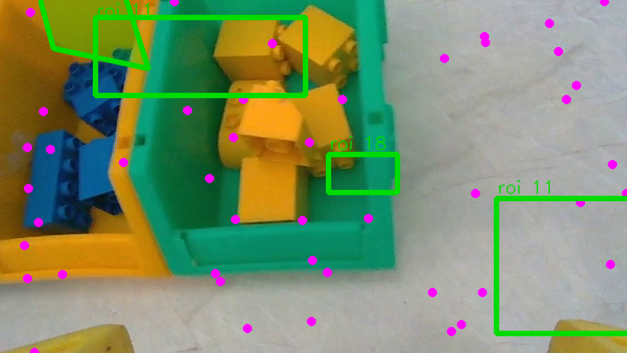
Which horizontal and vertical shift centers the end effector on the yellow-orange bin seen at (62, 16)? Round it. left by 18 cm, up by 5 cm
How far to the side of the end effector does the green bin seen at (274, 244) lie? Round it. left by 3 cm
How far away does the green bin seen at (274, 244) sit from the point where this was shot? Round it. about 21 cm
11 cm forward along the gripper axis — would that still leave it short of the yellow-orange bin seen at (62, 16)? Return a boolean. true
